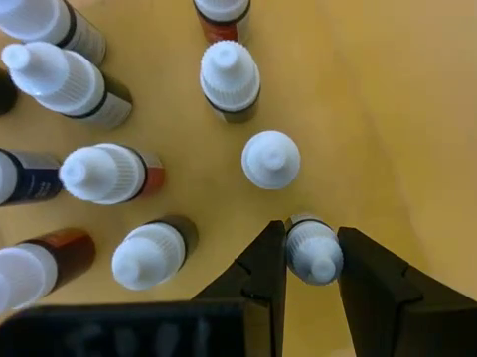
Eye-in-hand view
**Question:** If I tell you to grab whichever is farther right in the image, which do you take, the small white-capped bottle @ (55,74) or the white cap @ (149,256)?
**Answer:** the white cap

**Question:** Rotating the picture 90 degrees counterclockwise, which would sit farther right, the white cap @ (149,256) or the small white-capped bottle @ (55,74)?
**Answer:** the white cap

**Question:** If the image's left-right axis were kept as is, which side of the white cap @ (149,256) would the small white-capped bottle @ (55,74) be on: left or right?
**Answer:** left

